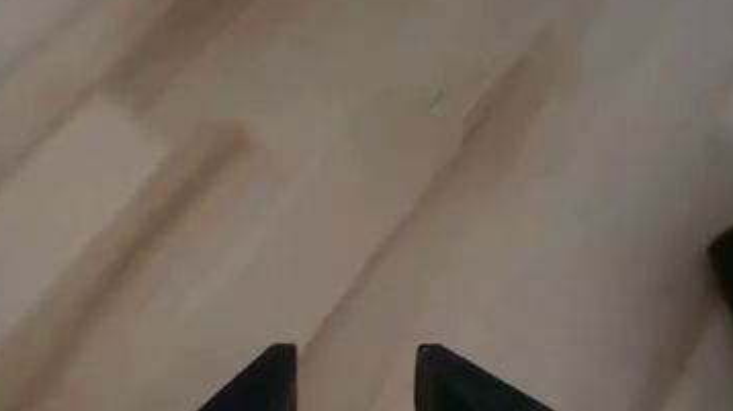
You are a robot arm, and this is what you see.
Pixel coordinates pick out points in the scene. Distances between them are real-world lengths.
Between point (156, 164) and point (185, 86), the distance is 3.7 cm.
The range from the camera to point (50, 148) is 26.0 cm.
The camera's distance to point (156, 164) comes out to 26.9 cm.
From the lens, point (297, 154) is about 28.6 cm away.
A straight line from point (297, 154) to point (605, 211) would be 14.5 cm long.
